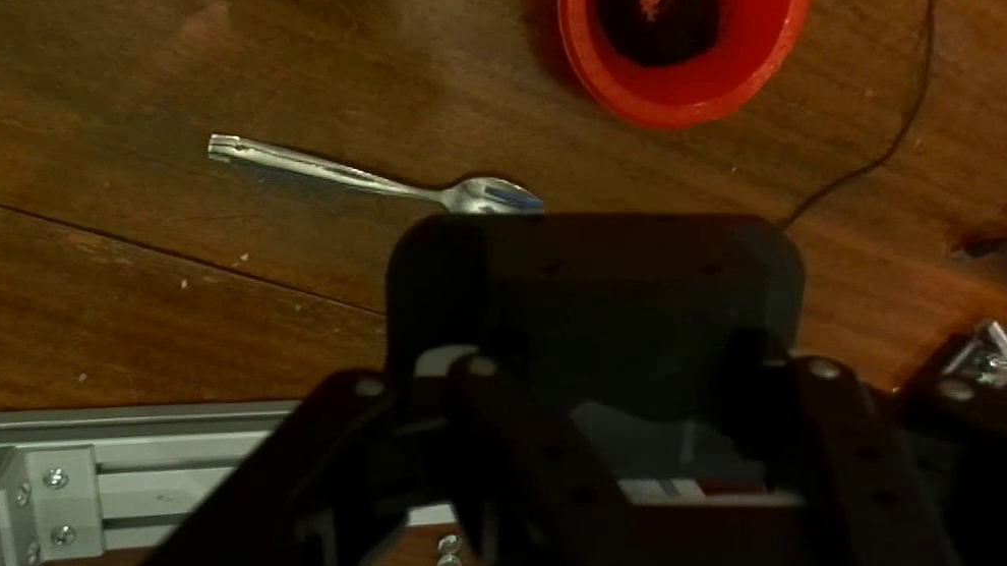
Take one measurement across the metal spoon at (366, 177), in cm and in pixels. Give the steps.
Real span ~ 20.5 cm
Edges: (207, 152), (543, 206)
Span in the image = sqrt((543 - 207)**2 + (206 - 152)**2) = 340 px
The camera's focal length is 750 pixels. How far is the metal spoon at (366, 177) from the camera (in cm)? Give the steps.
Distance = focal length * real span / span in the image = 750 * 20.5 / 340 = 45.2 cm
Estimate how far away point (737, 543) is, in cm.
8.9
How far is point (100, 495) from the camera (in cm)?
45.1
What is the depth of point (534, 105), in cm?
46.9
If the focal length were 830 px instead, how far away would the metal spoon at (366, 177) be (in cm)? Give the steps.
Distance = focal length * real span / span in the image = 830 * 20.5 / 340 = 50.0 cm
